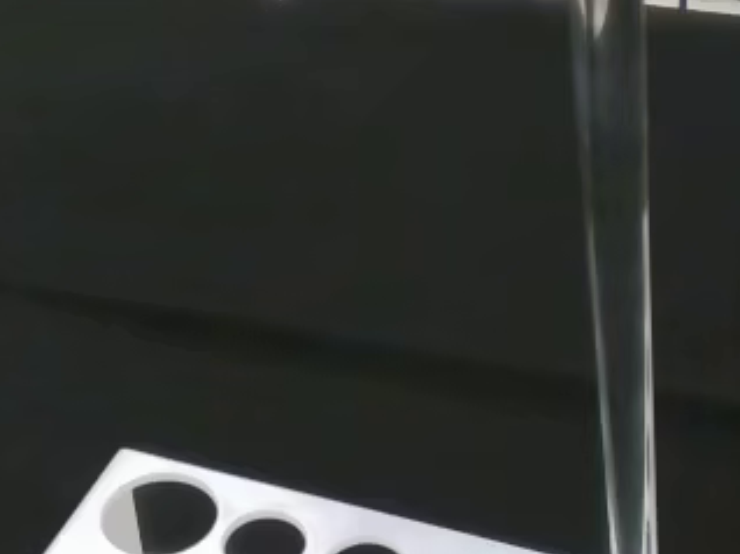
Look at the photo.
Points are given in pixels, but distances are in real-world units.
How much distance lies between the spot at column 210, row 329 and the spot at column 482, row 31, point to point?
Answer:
approx. 29.2 centimeters
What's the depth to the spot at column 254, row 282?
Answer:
approx. 61.4 centimeters
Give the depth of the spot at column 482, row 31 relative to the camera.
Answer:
approx. 79.8 centimeters
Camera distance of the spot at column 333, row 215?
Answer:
approx. 65.4 centimeters
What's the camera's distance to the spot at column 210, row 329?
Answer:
approx. 58.8 centimeters
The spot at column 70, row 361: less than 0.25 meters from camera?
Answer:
no
